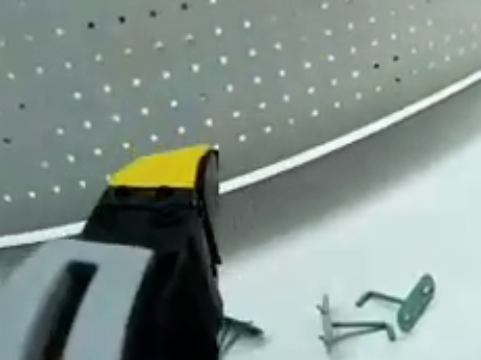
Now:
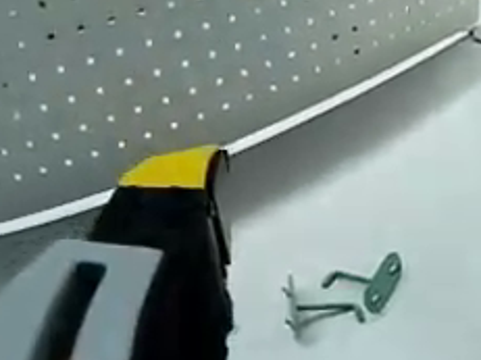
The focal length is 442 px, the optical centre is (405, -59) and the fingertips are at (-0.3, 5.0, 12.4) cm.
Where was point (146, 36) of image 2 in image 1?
[191, 61]
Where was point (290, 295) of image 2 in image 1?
[324, 312]
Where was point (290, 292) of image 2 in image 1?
[324, 309]
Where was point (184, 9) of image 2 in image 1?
[230, 36]
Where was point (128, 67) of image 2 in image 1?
[170, 91]
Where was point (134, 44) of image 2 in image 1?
[177, 69]
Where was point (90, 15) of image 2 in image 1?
[135, 40]
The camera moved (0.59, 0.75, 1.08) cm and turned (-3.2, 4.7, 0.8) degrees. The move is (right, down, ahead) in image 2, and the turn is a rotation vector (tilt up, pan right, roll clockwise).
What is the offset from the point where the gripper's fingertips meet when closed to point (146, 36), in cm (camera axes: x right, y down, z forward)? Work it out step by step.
Same point in image 1: (191, 61)
Lens distortion: too large to triangulate
Depth by eye: about 29.3 cm
Right of the camera: about -20.0 cm
Down from the camera: about 7.3 cm
Offset = (right, down, depth) - fingertips = (-20.0, 7.3, 29.3) - (-0.3, 5.0, 12.4) = (-19.7, 2.3, 16.9) cm
Is that point where the fingertips would close? no
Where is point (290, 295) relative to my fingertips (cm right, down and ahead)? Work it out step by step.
Same point in image 1: (324, 312)
Lens distortion: too large to triangulate
Depth by eye: about 19.5 cm
Right of the camera: about -6.9 cm
Down from the camera: about 21.3 cm
Offset = (right, down, depth) - fingertips = (-6.9, 21.3, 19.5) - (-0.3, 5.0, 12.4) = (-6.6, 16.3, 7.1) cm
Is that point where the fingertips would close? no
